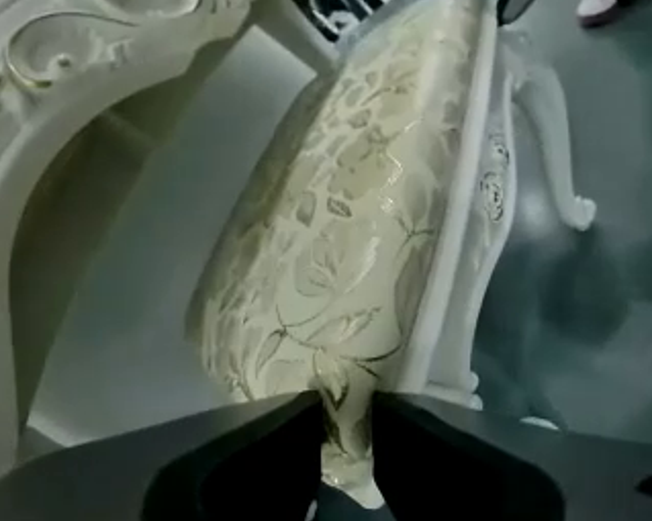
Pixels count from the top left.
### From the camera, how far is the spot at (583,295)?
38.2 cm

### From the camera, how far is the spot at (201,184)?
53.7 cm

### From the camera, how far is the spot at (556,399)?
35.5 cm

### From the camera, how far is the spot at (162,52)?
12.2 cm

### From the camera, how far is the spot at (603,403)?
30.4 cm

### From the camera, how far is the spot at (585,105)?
46.9 cm

